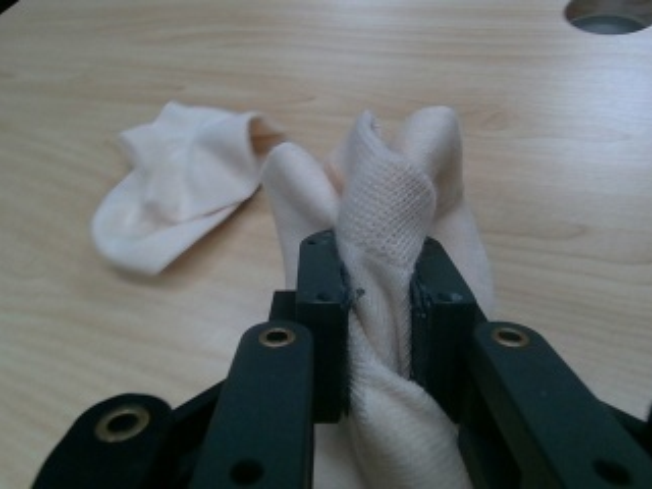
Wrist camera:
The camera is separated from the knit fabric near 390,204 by nine centimetres.
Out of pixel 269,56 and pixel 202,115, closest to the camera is pixel 202,115.
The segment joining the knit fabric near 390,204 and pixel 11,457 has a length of eighteen centimetres.
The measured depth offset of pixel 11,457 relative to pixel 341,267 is eight centimetres.
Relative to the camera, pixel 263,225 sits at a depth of twenty-one centimetres.
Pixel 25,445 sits seventeen centimetres from the camera.
